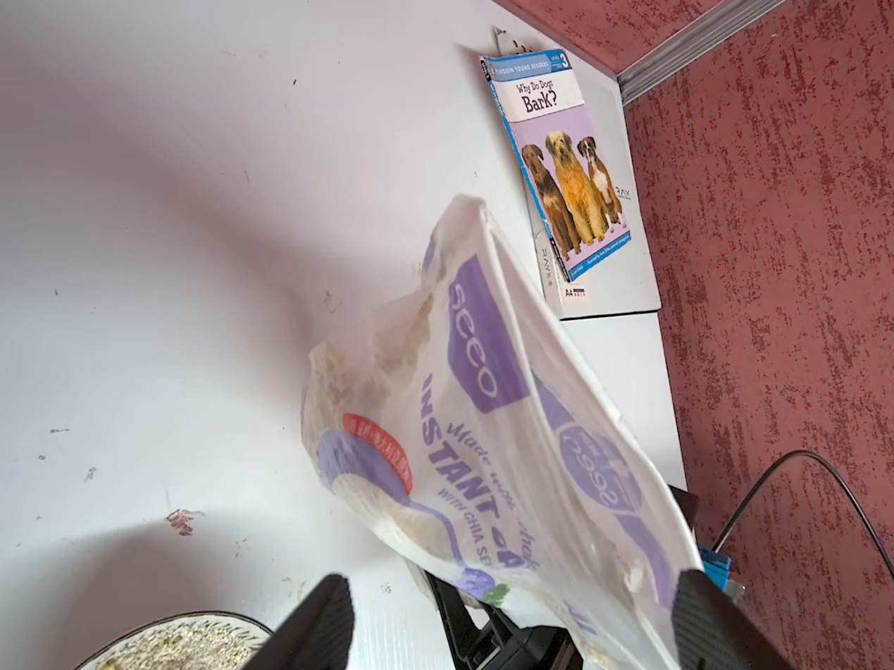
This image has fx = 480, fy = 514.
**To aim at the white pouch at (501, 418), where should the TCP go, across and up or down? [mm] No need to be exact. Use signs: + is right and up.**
(-3, +17)

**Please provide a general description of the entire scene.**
A black gripper is positioned over a white tabletop, with a white and purple plastic bag of instant oats in front of it. A bowl containing what appear to be oats is partly visible at the lower left, and a children's book rests near the edge of the table at the upper right. A reddish textured surface and a dark cable are visible beyond the table.

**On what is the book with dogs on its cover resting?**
On a white package marked A4

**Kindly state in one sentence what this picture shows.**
The picture shows a black gripper at a bag of Seco instant oats above a white table that also holds a bowl and a book.

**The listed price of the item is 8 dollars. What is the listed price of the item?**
8 dollars

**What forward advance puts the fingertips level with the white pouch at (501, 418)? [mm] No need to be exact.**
32

